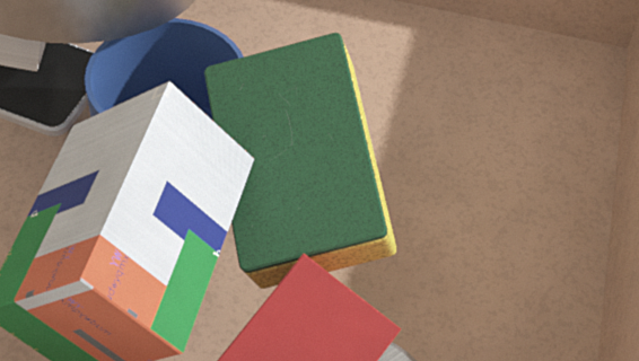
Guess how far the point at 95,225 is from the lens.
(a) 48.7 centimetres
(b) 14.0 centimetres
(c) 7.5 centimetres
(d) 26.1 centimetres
(a)
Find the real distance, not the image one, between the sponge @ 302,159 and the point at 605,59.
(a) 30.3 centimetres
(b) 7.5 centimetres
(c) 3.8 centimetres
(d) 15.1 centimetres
(a)
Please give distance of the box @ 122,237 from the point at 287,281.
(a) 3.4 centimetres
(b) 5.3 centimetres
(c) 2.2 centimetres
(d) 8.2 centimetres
(d)
